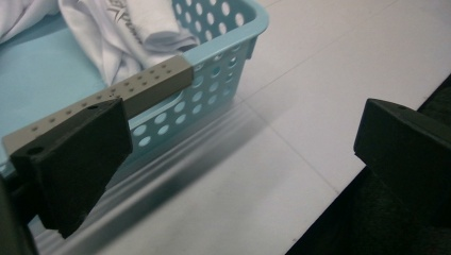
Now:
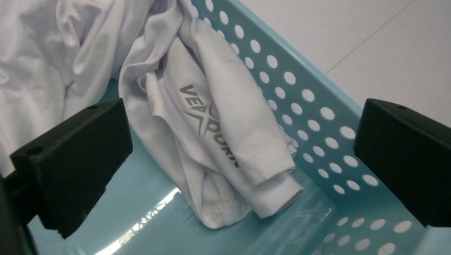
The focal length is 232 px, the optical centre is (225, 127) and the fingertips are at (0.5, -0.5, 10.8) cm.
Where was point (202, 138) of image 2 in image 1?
[116, 25]
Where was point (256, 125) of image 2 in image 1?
[155, 9]
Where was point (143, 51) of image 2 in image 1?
out of view
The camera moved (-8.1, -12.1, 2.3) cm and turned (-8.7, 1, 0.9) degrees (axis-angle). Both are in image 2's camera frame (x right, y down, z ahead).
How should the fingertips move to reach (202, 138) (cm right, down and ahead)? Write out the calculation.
Match in image 1: (116, 25)
Lens distortion: small
Without the rotation = (116, 25) rotated by (8.7, -1, -0.9) degrees = (99, -20)
Disparity in y = -20 - 138 = -158 px
Pixels from centre = -20 - 127 = -147 px
Depth = (focal length · move down - pixels from centre · move ahead) / disparity = (232 · (-12.1) - (-147) · 2.3) / (-158) = (-2807.2 - (-338.1)) / (-158) = -2469.1 / (-158) = 15.6 cm
Right of the camera = (x - centre x) · depth / focal length = (202 - 225) · 15.6 / 232 = -1.5 cm
Down from the camera = (y - centre y) · depth / focal length = (138 - 127) · 15.6 / 232 = 0.7 cm
Offset = (right, down, depth) - fingertips = (-1.5, 0.7, 15.6) - (0.5, -0.5, 10.8) = (-2.0, 1.2, 4.8) cm
Is that point where the fingertips would close? no
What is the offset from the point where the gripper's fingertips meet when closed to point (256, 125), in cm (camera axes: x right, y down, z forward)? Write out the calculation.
Match in image 1: (155, 9)
Lens distortion: small
Without the rotation = (155, 9) rotated by (8.7, -1, -0.9) degrees = (141, -39)
Disparity in y = -39 - 125 = -164 px
Pixels from centre = -39 - 127 = -166 px
Depth = (focal length · move down - pixels from centre · move ahead) / disparity = (232 · (-12.1) - (-166) · 2.3) / (-164) = (-2807.2 - (-381.8)) / (-164) = -2425.4 / (-164) = 14.8 cm
Right of the camera = (x - centre x) · depth / focal length = (256 - 225) · 14.8 / 232 = 2.0 cm
Down from the camera = (y - centre y) · depth / focal length = (125 - 127) · 14.8 / 232 = -0.1 cm
Offset = (right, down, depth) - fingertips = (2.0, -0.1, 14.8) - (0.5, -0.5, 10.8) = (1.5, 0.4, 4.0) cm
Is that point where the fingertips would close? no
